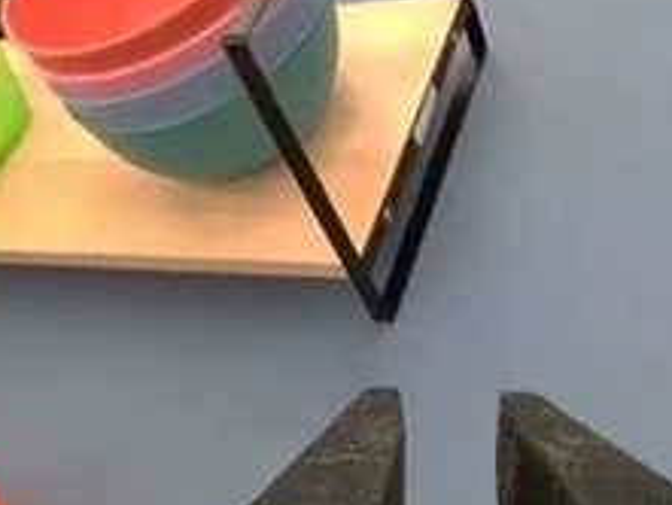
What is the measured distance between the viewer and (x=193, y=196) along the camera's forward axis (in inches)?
20.51

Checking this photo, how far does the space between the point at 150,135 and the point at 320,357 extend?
0.438ft

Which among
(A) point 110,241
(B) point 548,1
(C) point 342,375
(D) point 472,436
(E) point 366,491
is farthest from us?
(B) point 548,1

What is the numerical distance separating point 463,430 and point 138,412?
6.90 inches

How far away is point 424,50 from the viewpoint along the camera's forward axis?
0.524m

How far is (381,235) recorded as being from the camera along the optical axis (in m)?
0.462

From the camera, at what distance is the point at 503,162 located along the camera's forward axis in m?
0.517

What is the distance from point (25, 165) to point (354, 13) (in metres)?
0.218

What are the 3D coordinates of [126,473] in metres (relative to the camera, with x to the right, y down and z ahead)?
(-0.103, 0.108, 0.482)

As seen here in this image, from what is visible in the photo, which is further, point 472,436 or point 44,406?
point 44,406

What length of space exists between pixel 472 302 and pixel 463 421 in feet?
0.210

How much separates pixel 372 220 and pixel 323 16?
0.322 ft

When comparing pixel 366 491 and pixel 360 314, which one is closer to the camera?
pixel 366 491

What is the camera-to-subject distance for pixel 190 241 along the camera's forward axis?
1.632 feet

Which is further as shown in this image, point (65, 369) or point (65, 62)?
point (65, 369)

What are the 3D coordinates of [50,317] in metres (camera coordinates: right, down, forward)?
(-0.167, 0.039, 0.577)

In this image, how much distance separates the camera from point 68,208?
1.823 feet

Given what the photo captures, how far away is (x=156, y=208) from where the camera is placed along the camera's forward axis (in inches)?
20.67

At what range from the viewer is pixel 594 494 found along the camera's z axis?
0.251 feet

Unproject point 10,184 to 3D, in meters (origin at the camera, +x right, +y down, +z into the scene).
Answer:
(-0.195, -0.041, 0.592)

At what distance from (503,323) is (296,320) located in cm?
10.9

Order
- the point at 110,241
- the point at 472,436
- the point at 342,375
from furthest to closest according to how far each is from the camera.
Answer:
the point at 110,241 > the point at 342,375 > the point at 472,436

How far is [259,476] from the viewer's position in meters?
0.451
